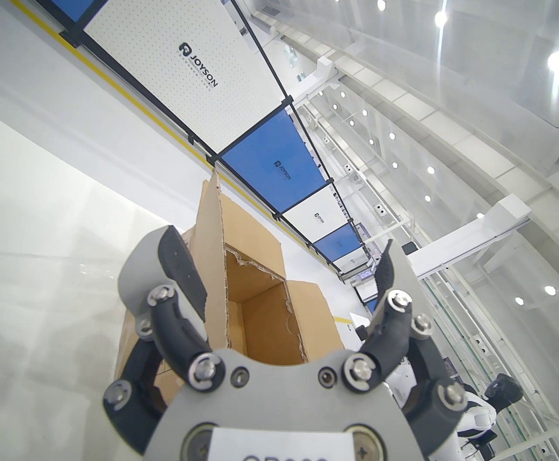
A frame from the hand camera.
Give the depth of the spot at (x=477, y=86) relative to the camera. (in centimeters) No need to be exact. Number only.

557

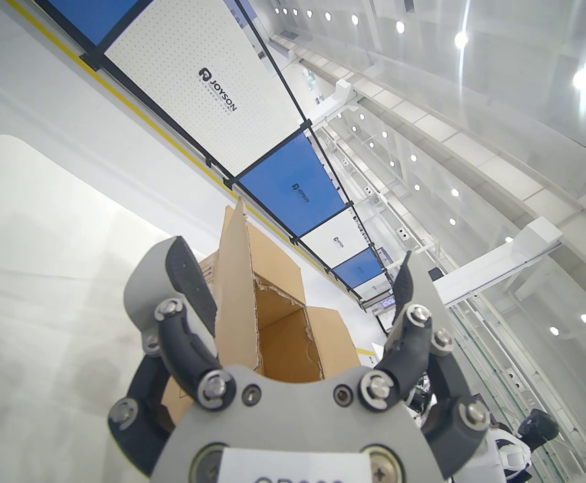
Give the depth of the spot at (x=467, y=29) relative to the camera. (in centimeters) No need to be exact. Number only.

539

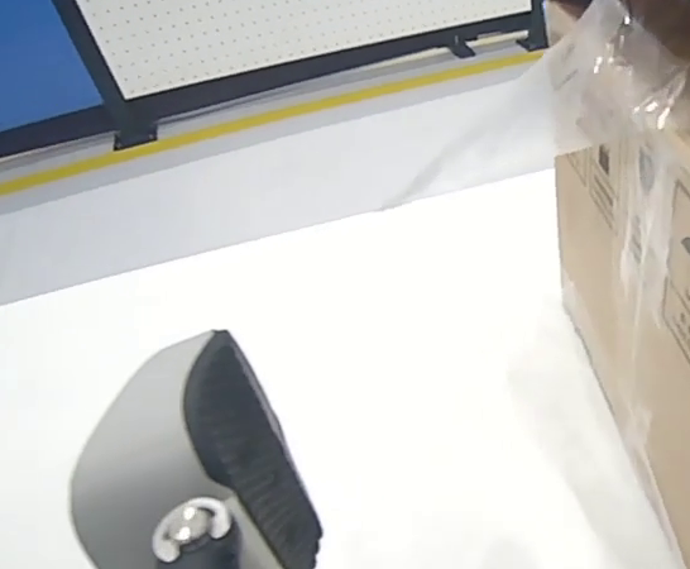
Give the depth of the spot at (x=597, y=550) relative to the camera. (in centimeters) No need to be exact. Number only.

22

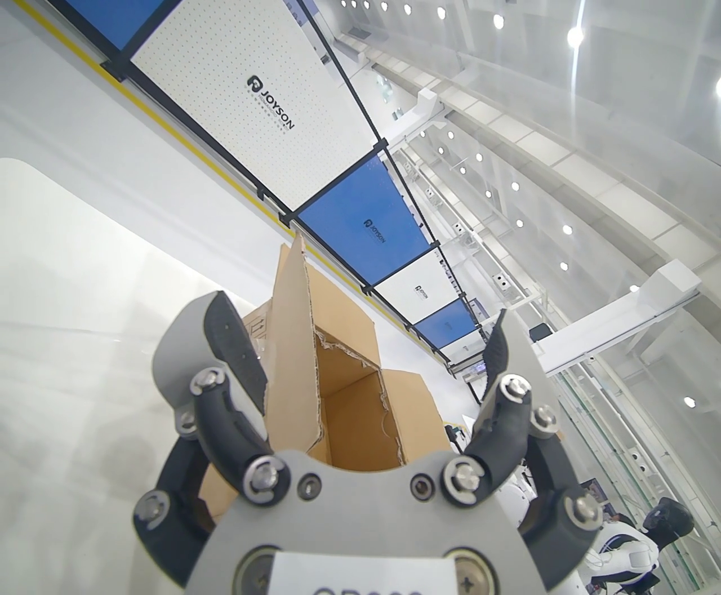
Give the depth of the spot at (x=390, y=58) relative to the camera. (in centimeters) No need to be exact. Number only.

945

